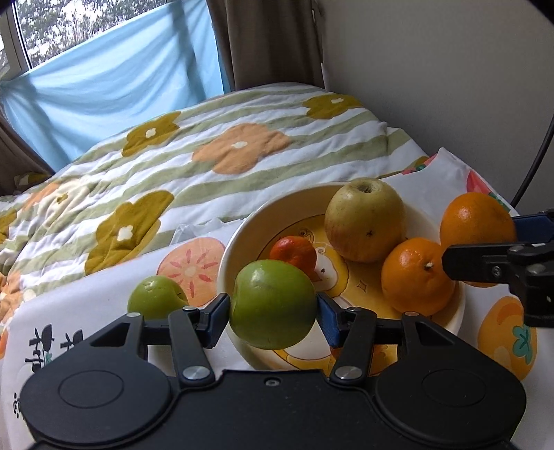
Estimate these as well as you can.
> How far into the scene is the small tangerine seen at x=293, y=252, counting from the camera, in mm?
around 203 mm
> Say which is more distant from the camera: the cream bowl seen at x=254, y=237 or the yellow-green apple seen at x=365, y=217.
the cream bowl
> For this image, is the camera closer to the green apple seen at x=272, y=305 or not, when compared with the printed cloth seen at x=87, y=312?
yes
